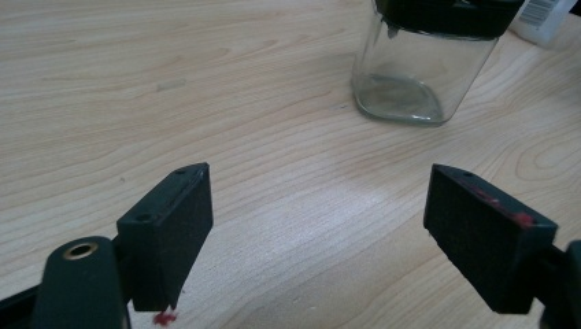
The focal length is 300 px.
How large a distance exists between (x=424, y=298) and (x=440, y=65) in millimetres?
137

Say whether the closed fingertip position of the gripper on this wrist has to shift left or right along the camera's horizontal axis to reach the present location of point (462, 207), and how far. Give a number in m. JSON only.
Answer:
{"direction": "right", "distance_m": 0.035}

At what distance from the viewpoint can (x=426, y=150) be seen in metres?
0.200

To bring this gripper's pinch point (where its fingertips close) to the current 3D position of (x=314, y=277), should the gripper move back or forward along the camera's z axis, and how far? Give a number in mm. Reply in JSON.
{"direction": "forward", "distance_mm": 20}

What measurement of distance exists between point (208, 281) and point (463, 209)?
10.3 cm

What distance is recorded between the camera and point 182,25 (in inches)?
11.60

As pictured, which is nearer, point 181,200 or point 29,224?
point 181,200

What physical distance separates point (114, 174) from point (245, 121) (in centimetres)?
8.5

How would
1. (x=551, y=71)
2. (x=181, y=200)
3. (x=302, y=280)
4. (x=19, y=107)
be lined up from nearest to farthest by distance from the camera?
(x=181, y=200) → (x=302, y=280) → (x=19, y=107) → (x=551, y=71)

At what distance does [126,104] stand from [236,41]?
0.125 metres

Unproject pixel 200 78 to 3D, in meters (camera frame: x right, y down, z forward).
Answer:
(-0.071, -0.068, 0.233)

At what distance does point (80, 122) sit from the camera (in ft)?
0.613

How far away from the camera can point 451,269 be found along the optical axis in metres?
0.142

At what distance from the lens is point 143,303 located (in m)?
0.068

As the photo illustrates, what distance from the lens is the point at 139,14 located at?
30.3 centimetres

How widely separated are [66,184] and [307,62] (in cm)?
20.2

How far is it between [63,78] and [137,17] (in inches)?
4.66

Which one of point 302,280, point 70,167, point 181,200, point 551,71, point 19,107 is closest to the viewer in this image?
point 181,200

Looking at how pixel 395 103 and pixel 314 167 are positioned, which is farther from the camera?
pixel 395 103

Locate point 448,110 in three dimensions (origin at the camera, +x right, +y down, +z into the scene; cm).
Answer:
(11.0, -3.8, 20.6)

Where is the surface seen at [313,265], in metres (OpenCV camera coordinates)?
(0.010, 0.046, 0.137)

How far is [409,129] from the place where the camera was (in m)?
0.213

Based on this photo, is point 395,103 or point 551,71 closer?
point 395,103

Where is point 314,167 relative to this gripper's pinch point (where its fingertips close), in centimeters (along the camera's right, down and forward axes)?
(0.5, -0.6, 6.6)

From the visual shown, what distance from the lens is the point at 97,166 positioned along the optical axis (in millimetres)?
165

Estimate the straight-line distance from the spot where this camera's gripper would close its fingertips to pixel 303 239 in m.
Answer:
0.043

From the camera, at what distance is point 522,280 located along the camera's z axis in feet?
0.204
